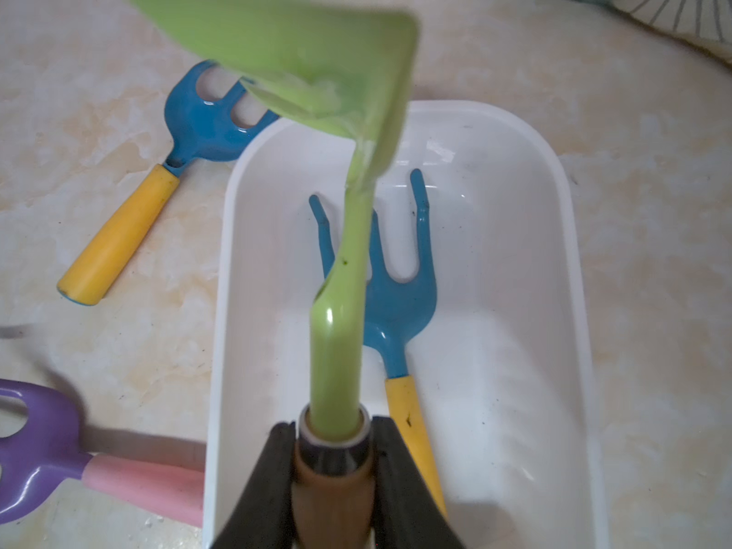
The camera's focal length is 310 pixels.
the blue rake @ (398, 304) offset from gripper (L/R) - Right 4 cm
required lateral move for the storage box @ (519, 361) - Right
tool tip to the blue rake @ (398, 304) along axis - 10 cm
